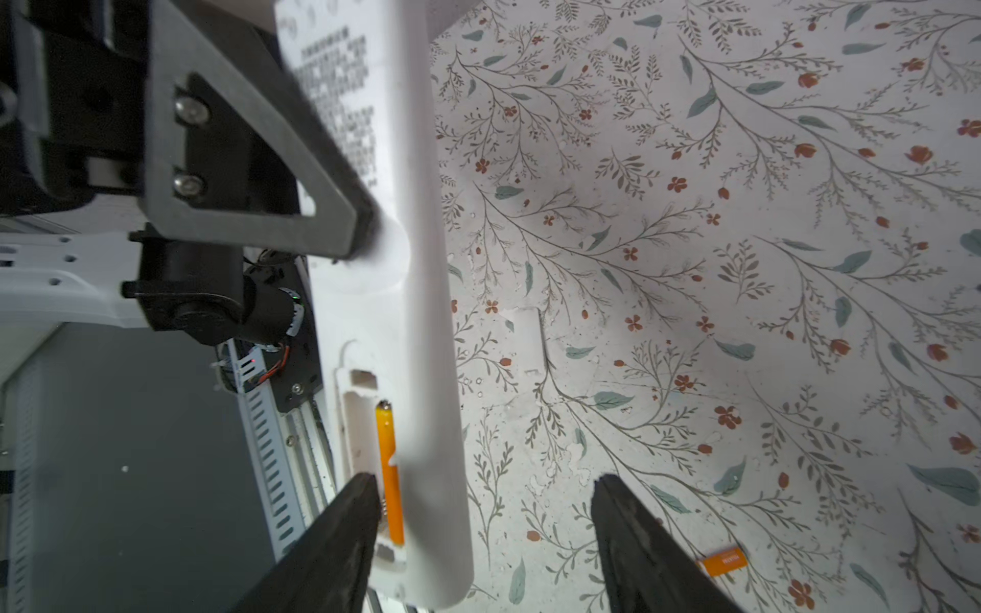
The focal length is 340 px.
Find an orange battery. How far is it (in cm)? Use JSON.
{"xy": [383, 411], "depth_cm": 10.4}
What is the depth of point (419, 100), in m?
0.09
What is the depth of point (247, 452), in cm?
37.6
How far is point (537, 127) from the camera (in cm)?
39.8
